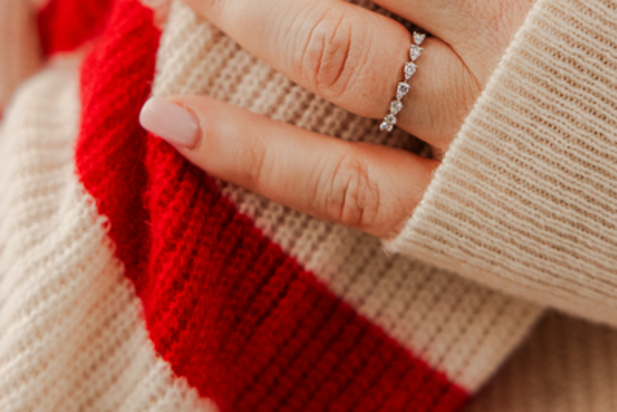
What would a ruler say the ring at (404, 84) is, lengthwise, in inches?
around 0.7 inches
